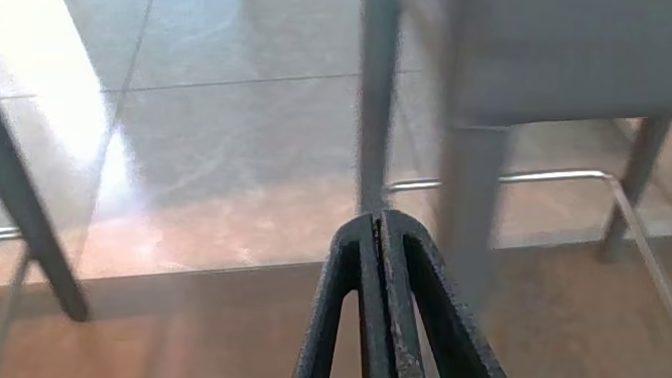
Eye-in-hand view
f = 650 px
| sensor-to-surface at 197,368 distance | 36 inches |
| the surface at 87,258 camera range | 43 inches |
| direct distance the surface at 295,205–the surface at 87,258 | 15 inches |
